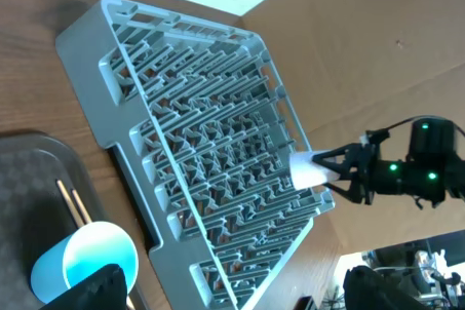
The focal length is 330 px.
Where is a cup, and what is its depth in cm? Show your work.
Pixel: (98, 246)
Opposite edges: (34, 267), (136, 254)
Size in the image = sqrt((136 - 34)^2 + (267 - 254)^2) = 103 px
Actual size ≈ 9.7 cm
Distance = focal length * actual size / size in the image = 330 * 9.7 / 103 = 31.1 cm
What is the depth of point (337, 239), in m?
1.04
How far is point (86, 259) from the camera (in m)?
0.33
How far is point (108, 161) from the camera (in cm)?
45.1
